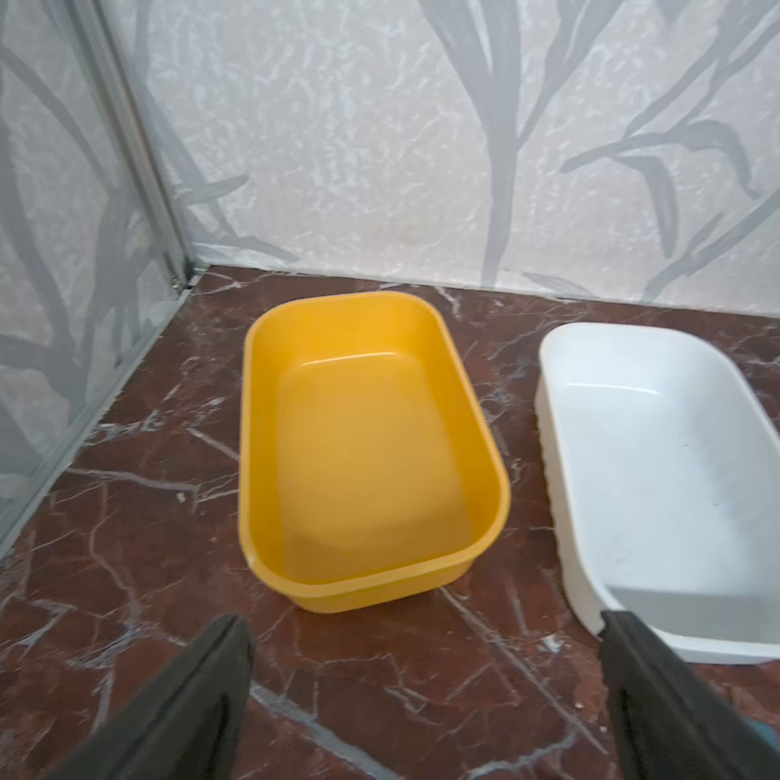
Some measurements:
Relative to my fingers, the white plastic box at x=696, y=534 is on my right.
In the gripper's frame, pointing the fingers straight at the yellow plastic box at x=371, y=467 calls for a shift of 41 mm left and 124 mm down.
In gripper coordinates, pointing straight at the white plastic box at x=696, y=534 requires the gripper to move down.
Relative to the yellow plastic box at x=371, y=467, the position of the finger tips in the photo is lower.
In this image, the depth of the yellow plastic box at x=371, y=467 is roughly 351 mm.
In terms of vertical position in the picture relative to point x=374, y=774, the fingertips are further up.
